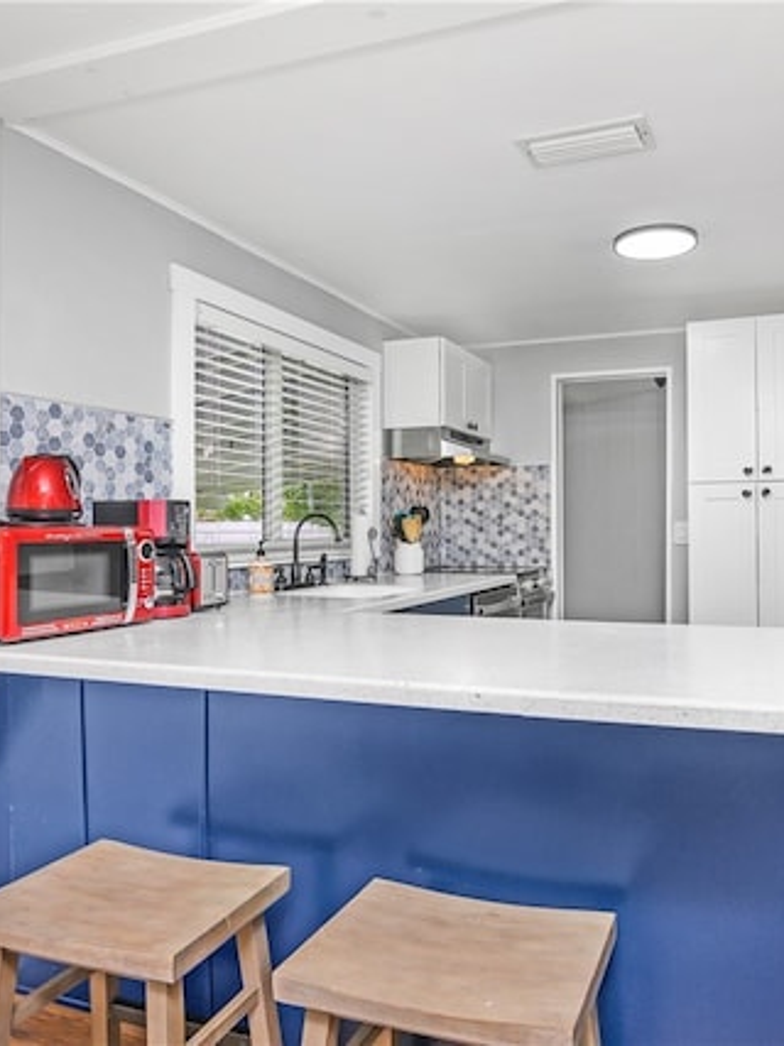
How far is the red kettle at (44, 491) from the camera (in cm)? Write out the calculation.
Edge pixels: (4, 504), (83, 504)
Physical span ≈ 19.0 cm
Span in pixels = 83 - 4 = 79 px
Focal length ≈ 800 px
Distance from the camera = focal length × physical span / span in pixels = 800 × 19.0 / 79 = 192.4 cm
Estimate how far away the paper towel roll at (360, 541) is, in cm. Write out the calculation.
Edge pixels: (362, 511), (362, 578)
Physical span ≈ 31.8 cm
Span in pixels = 578 - 511 = 67 px
Distance from the camera = focal length × physical span / span in pixels = 800 × 31.8 / 67 = 379.7 cm
